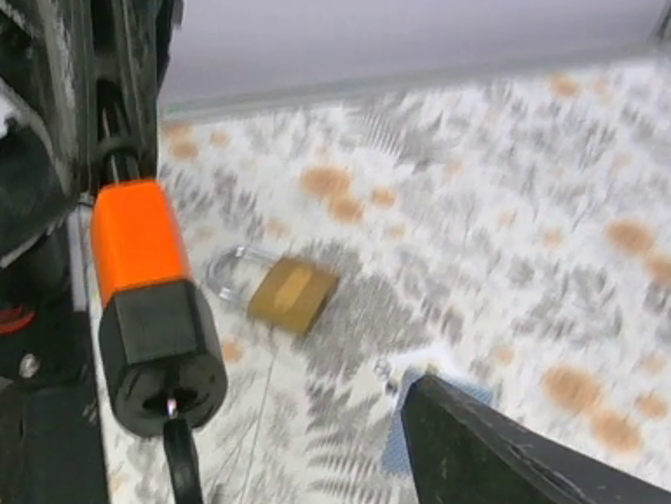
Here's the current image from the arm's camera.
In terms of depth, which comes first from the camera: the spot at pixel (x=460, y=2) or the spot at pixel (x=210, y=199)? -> the spot at pixel (x=210, y=199)
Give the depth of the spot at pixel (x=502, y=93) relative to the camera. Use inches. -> The camera is 32.7 inches from the spot at pixel (x=502, y=93).
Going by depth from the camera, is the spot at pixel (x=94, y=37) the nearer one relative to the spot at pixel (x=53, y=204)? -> Yes
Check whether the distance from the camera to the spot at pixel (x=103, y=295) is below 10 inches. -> Yes
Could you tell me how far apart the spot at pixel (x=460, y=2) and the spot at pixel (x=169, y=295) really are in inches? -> Just about 32.3 inches.
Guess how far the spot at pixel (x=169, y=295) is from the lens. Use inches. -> Around 5.4 inches.
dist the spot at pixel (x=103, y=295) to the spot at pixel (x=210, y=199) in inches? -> That's roughly 21.5 inches.
